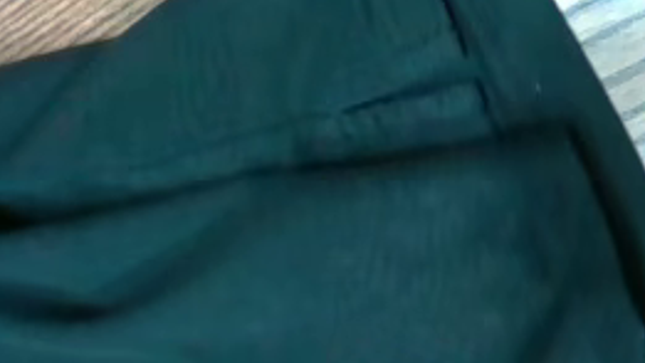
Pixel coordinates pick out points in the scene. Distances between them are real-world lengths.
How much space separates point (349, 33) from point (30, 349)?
0.186 m

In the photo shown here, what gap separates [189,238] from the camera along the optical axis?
28.6cm

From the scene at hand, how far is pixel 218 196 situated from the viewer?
27.7 centimetres

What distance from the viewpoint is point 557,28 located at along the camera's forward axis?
21.1 cm

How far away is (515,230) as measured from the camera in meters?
0.233

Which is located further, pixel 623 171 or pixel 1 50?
pixel 1 50

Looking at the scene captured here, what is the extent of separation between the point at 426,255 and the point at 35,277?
154mm

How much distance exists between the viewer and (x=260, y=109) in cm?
25.8

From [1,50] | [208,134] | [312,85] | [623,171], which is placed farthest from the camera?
[1,50]

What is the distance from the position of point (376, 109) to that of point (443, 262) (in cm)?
5.1

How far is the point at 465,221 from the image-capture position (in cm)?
23.9

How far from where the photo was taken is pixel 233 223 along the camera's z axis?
0.277 metres

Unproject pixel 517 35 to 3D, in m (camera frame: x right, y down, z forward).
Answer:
(0.054, -0.041, 0.216)

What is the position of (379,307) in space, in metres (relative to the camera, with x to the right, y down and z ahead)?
(0.019, 0.040, 0.261)

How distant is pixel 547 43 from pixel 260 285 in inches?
5.00

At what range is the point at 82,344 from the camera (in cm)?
32.1

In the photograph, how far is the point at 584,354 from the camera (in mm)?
236

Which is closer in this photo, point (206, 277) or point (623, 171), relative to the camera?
point (623, 171)

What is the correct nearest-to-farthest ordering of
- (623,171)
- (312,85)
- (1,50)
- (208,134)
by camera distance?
1. (623,171)
2. (312,85)
3. (208,134)
4. (1,50)

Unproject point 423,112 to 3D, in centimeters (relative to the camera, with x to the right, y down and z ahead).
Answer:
(3.0, -2.0, 23.5)

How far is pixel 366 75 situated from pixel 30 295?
0.166 m

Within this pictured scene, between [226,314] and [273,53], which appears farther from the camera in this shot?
[226,314]

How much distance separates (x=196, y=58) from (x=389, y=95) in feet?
0.211
